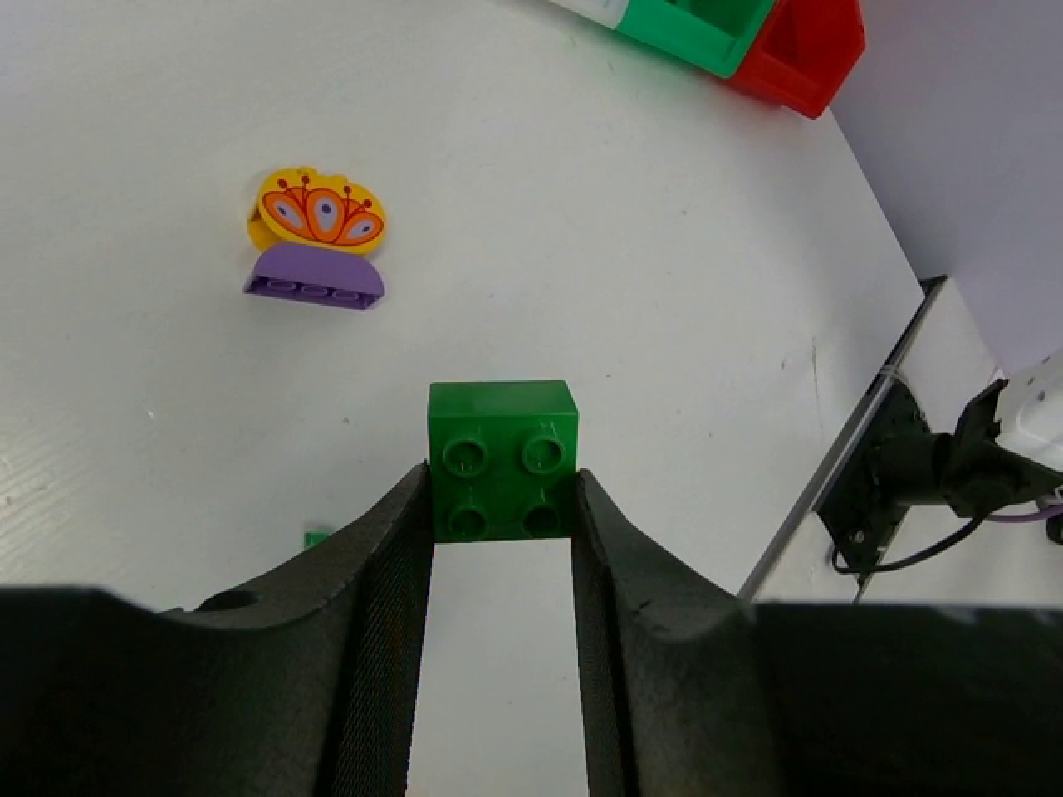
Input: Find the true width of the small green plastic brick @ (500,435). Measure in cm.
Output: 3.1 centimetres
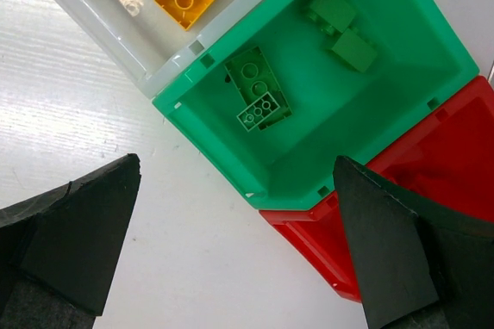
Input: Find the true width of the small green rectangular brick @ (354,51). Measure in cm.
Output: 2.0 centimetres
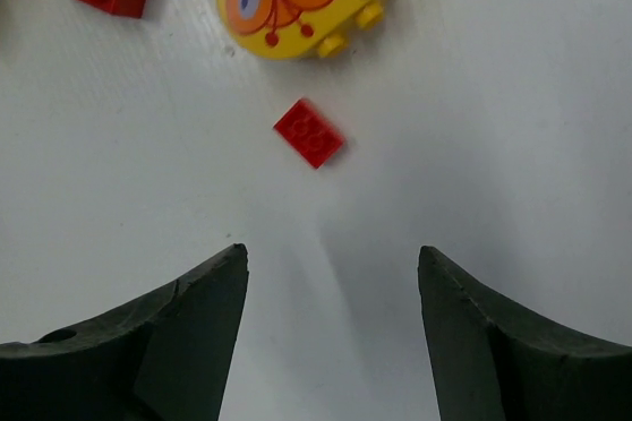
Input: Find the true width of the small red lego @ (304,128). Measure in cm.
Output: 1.7 centimetres
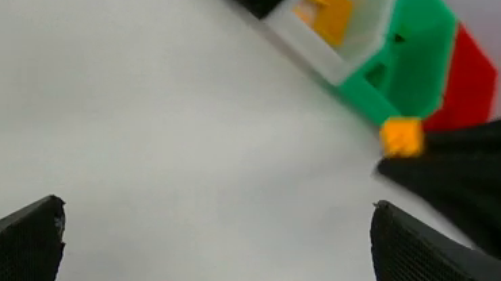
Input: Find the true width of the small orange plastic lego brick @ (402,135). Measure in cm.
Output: 2.1 centimetres
